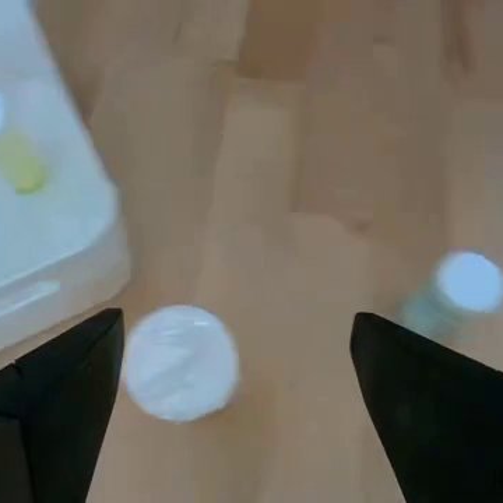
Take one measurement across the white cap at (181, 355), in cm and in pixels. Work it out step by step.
Physical size ≈ 4.5 cm
Edge pixels: (181, 305), (181, 421)
Size in pixels = 421 - 305 = 116 px
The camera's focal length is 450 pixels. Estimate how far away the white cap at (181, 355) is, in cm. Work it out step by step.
Depth = focal length * physical size / size in pixels = 450 * 4.5 / 116 = 17.5 cm
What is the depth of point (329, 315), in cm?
24.8
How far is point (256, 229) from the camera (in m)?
0.27
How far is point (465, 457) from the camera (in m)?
0.07
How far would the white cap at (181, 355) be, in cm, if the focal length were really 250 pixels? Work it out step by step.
Depth = focal length * physical size / size in pixels = 250 * 4.5 / 116 = 9.7 cm
